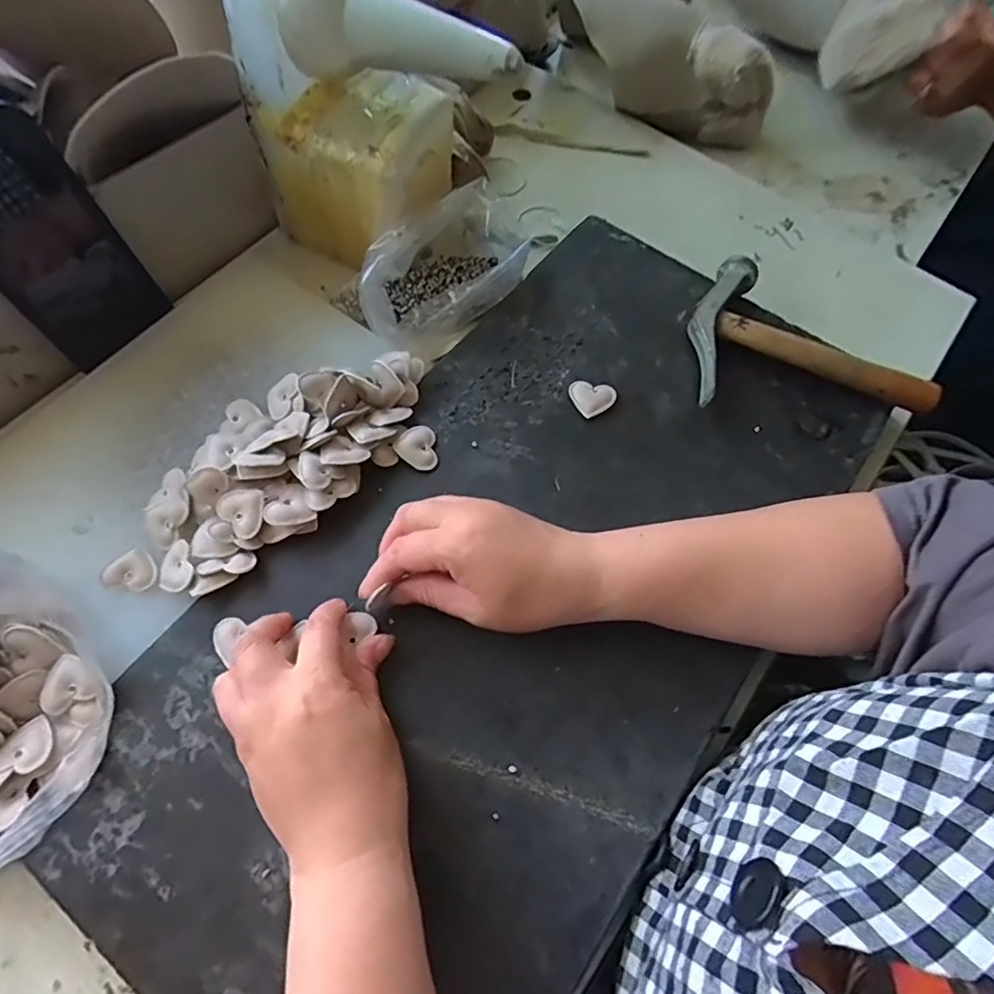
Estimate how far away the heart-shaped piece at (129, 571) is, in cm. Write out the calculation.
Edge pixels: (101, 572), (158, 572)
Real span ≈ 3.6 cm
Apparent span = 158 − 101 = 57 px
Focal length ≈ 580 px
Distance from the camera = focal length × real span / apparent span = 580 × 3.6 / 57 = 36.6 cm
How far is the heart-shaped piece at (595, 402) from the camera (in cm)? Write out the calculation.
Edge pixels: (568, 396), (617, 396)
Real span ≈ 3.7 cm
Apparent span = 617 − 568 = 49 px
Distance from the camera = focal length × real span / apparent span = 580 × 3.7 / 49 = 43.8 cm
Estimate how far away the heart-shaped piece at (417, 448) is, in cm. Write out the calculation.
Edge pixels: (392, 443), (435, 443)
Real span ≈ 3.0 cm
Apparent span = 435 − 392 = 43 px
Distance from the camera = focal length × real span / apparent span = 580 × 3.0 / 43 = 40.5 cm
